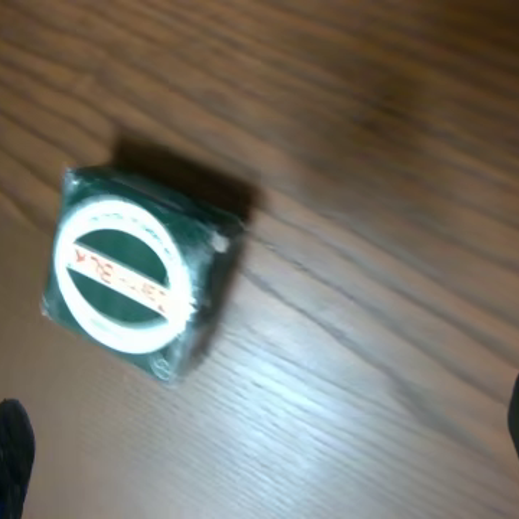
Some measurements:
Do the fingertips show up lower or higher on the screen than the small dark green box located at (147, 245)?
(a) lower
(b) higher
a
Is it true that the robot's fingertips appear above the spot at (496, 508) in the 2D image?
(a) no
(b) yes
b
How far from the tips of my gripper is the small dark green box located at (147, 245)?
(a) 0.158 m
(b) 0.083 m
b
